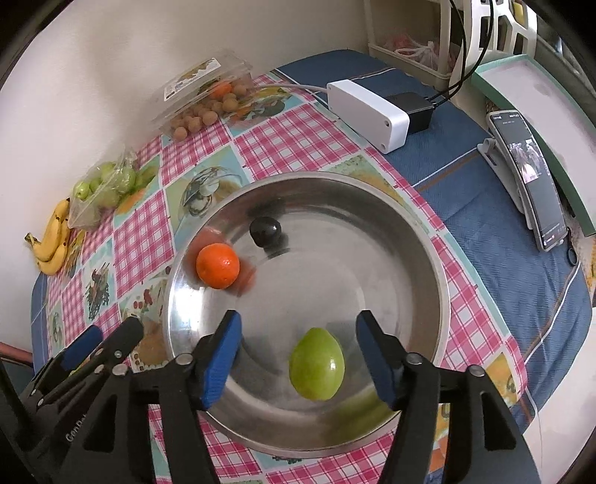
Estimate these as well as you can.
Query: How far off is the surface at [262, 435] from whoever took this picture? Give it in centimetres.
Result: 13.2 centimetres
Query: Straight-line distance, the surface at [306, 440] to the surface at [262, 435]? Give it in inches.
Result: 1.3 inches
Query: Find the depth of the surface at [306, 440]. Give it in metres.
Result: 0.126 metres
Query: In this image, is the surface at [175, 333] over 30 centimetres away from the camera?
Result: no
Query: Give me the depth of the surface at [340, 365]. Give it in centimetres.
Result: 13.8 centimetres
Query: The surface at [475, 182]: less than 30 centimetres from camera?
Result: yes
